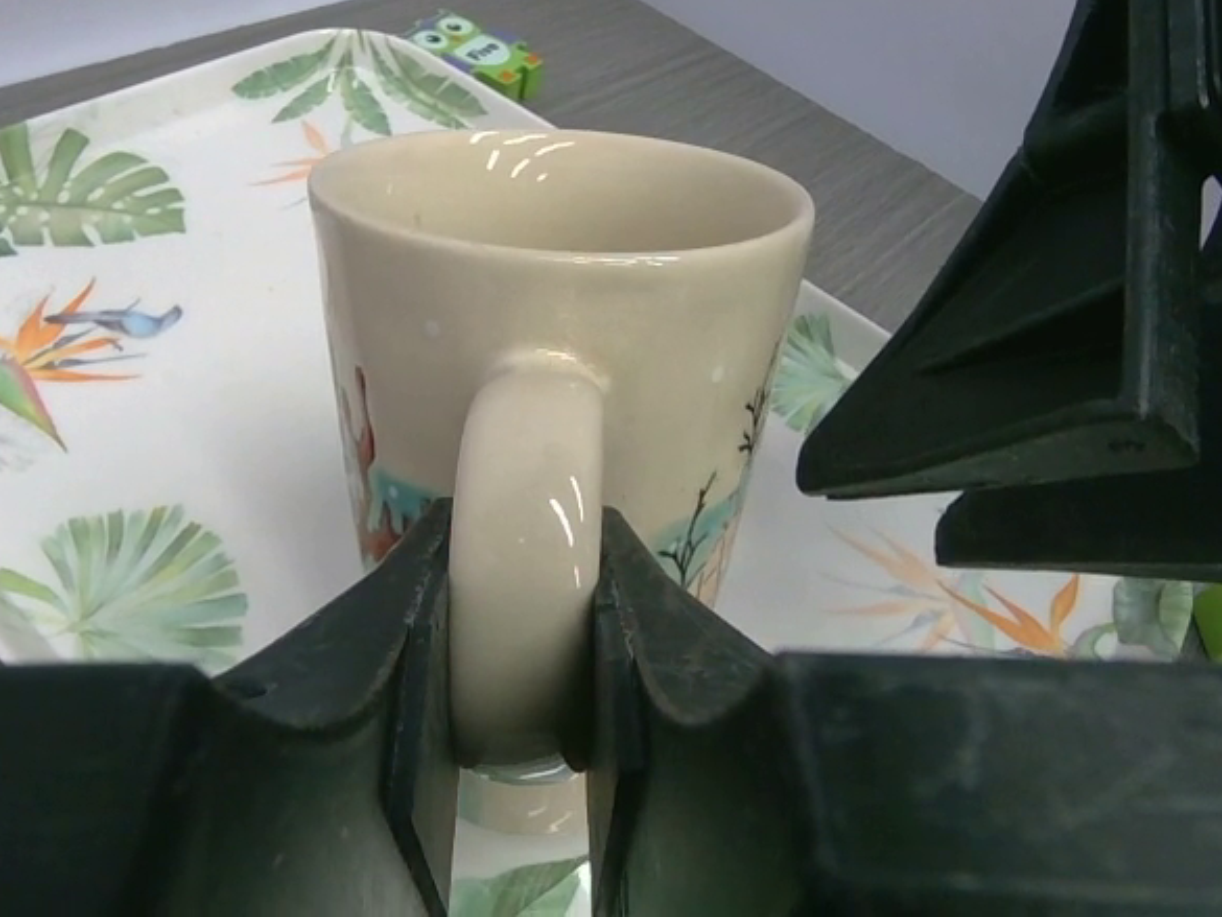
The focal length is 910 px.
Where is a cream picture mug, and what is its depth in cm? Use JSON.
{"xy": [565, 264], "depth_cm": 12.5}
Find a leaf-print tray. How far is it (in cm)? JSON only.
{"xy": [24, 310], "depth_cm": 31.5}
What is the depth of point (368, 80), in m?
0.455
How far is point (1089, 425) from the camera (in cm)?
13.9
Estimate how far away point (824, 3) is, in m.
0.522
